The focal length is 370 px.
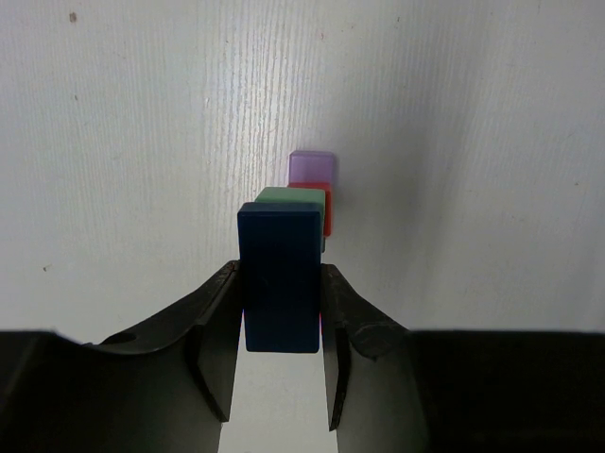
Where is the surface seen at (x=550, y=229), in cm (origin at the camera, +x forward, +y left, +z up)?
(28.5, -19.8, 0.0)

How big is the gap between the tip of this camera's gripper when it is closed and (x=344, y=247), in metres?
0.158

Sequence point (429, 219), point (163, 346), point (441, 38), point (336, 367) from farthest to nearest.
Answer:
point (429, 219), point (441, 38), point (336, 367), point (163, 346)

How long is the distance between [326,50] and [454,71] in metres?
0.091

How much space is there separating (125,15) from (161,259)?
0.187 m

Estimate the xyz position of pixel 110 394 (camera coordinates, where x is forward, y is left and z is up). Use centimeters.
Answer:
(5.0, 2.5, -2.3)

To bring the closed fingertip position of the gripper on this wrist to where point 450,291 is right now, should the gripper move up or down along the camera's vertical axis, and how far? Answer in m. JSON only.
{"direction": "down", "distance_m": 0.034}

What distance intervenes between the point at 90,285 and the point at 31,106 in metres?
0.154

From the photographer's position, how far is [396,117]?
0.270m

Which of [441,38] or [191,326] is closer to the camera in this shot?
[191,326]

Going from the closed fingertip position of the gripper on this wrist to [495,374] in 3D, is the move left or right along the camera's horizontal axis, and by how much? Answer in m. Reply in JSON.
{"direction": "right", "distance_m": 0.022}

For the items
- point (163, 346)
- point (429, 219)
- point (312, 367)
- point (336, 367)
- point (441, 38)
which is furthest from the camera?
point (312, 367)

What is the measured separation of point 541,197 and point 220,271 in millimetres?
261

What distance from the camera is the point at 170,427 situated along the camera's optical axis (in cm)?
6.9

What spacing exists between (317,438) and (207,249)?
214 millimetres

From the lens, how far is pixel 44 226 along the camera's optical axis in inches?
12.37

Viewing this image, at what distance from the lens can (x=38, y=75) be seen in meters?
0.280

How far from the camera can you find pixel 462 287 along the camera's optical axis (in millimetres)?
303

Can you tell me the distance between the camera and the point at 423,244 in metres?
0.296

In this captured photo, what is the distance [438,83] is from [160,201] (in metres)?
0.230

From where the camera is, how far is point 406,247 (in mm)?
297

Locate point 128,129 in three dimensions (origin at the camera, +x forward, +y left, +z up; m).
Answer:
(0.287, 0.130, 0.078)

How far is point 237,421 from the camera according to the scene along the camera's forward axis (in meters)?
0.359

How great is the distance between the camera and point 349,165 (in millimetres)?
282

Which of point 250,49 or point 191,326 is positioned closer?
point 191,326

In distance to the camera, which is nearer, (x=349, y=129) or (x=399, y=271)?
(x=349, y=129)

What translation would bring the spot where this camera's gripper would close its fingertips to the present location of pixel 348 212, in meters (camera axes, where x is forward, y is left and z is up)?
(0.143, -0.047, 0.030)
